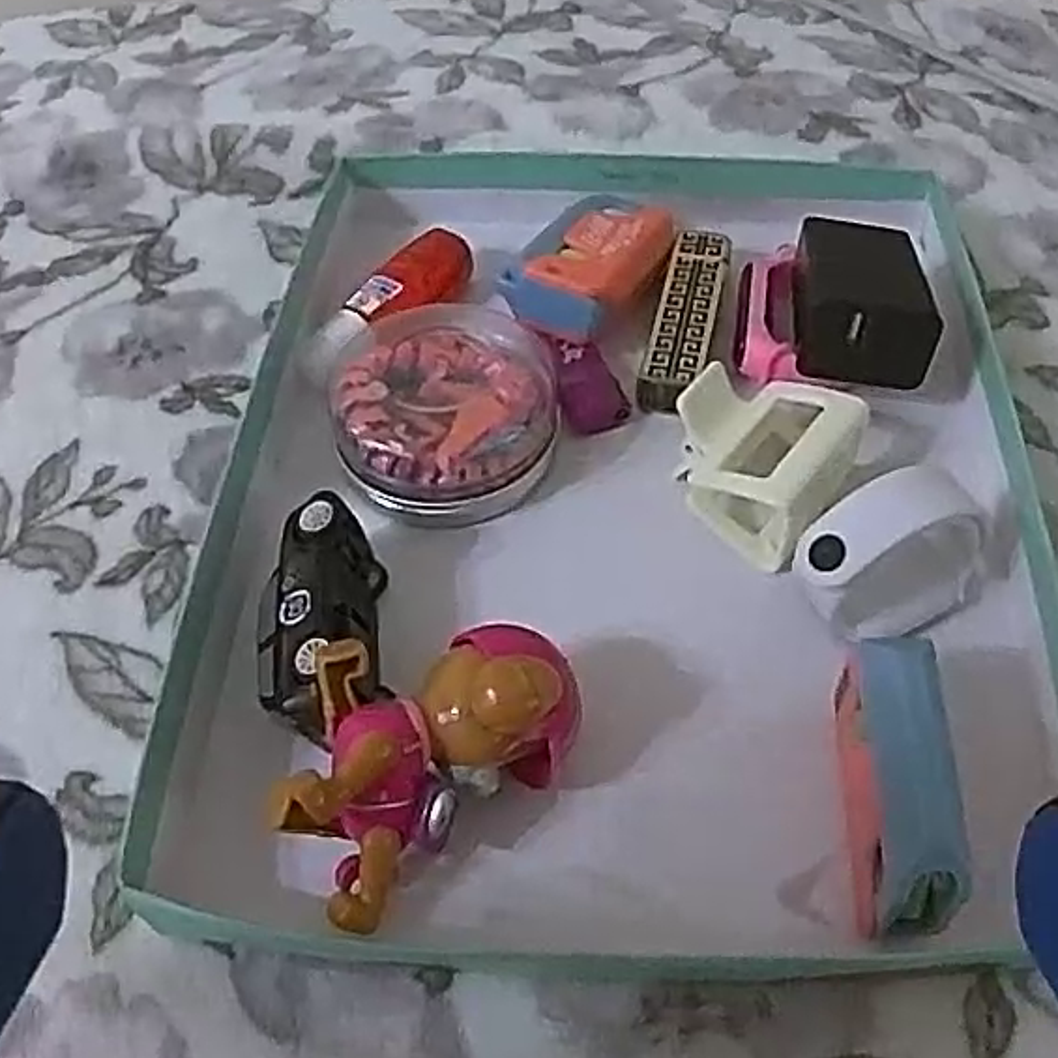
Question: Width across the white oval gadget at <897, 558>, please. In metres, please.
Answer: 0.049

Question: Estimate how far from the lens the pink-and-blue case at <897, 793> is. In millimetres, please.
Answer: 237

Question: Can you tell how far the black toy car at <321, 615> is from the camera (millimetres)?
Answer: 283

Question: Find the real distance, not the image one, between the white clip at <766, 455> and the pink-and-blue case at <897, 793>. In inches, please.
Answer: 4.7

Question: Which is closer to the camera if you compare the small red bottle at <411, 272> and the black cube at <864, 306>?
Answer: black cube

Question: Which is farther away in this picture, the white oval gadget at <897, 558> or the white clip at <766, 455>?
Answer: white clip

